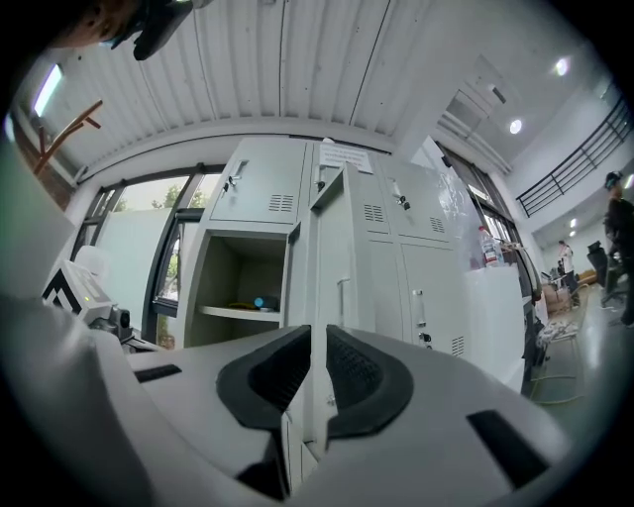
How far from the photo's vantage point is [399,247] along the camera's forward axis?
0.429m

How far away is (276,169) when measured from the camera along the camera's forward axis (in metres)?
0.477

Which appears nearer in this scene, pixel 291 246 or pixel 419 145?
pixel 291 246

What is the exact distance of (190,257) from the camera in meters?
0.328

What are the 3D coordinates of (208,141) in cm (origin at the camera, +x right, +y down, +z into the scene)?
(-115.3, -114.5, 113.2)

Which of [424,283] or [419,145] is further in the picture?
[419,145]

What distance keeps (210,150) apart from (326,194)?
5.990 ft

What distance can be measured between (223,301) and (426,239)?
0.794 metres

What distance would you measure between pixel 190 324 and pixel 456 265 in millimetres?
866

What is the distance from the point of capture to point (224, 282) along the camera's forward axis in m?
0.519

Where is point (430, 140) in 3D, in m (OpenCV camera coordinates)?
(1.974, -1.974, 1.923)

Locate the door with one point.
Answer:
[337, 257]

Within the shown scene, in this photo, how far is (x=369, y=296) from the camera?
12.9 centimetres

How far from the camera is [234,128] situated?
1.096 m

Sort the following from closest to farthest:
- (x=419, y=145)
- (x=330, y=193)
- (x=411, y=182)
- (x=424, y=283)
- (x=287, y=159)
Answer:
(x=330, y=193)
(x=424, y=283)
(x=287, y=159)
(x=411, y=182)
(x=419, y=145)

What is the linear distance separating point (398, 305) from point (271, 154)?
0.667 m

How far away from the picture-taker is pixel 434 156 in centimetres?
165.7

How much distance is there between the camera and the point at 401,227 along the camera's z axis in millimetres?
460
